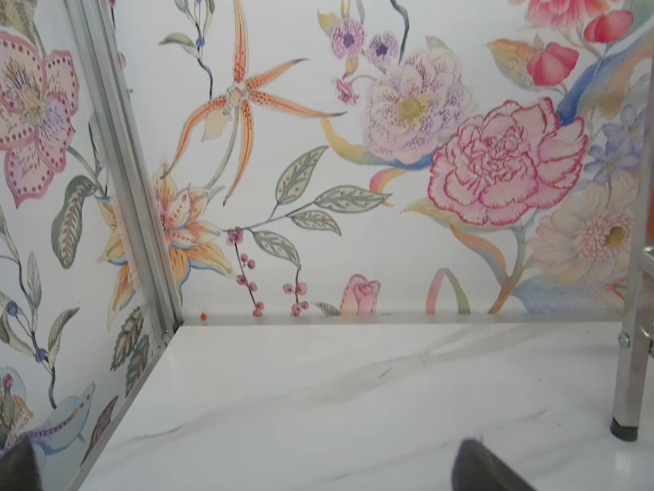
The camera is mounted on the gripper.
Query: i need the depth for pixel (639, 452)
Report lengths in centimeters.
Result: 37.5
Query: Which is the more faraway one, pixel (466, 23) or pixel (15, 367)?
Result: pixel (466, 23)
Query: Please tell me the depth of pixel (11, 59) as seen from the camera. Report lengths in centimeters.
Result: 34.8
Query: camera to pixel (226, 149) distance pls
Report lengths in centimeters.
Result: 51.9
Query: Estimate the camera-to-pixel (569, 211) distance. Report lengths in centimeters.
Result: 53.3
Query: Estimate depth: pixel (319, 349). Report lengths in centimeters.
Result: 50.4
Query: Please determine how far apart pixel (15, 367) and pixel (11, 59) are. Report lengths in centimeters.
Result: 27.3
